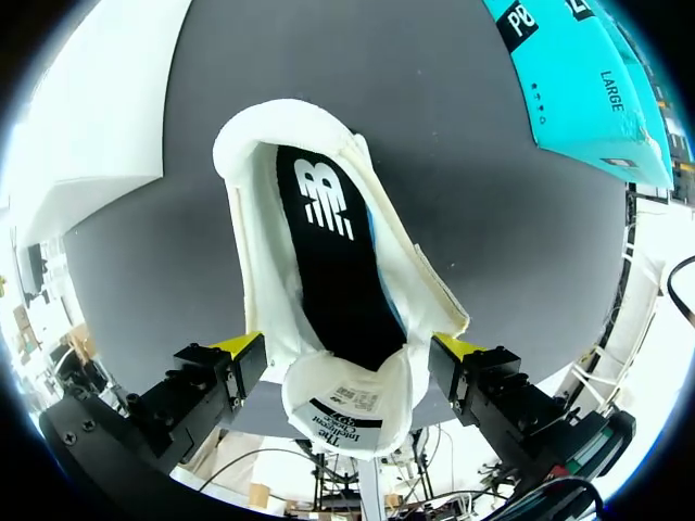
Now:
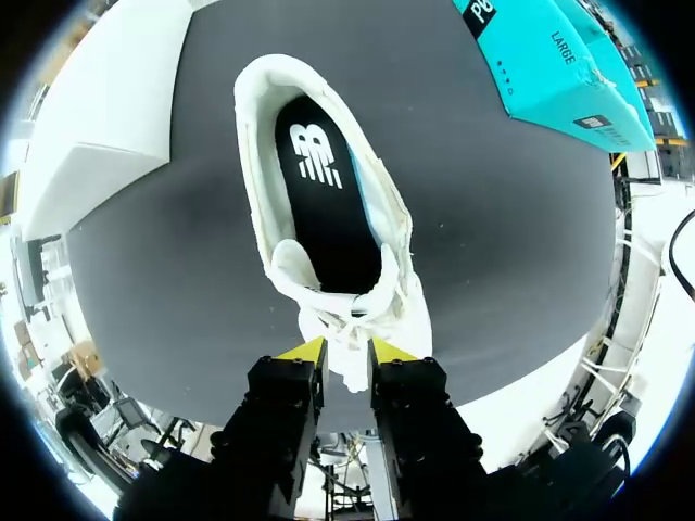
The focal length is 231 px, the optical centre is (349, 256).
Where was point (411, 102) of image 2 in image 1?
[434, 124]
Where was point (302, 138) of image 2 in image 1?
[309, 177]
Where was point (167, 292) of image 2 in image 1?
[166, 310]
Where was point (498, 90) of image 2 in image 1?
[529, 115]
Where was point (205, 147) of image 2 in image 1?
[199, 163]
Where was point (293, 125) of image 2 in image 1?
[299, 160]
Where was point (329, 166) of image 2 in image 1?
[340, 214]
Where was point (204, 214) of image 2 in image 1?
[200, 238]
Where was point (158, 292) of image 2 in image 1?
[156, 308]
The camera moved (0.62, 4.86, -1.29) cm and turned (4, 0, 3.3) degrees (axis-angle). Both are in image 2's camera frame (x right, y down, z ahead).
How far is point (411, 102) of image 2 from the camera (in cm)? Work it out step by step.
Same point in image 1: (434, 124)
Lens distortion: too large to triangulate
Depth ≈ 19.3 cm
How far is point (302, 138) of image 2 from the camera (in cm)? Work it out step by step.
Same point in image 1: (309, 177)
Lens distortion: too large to triangulate
Depth ≈ 15.8 cm
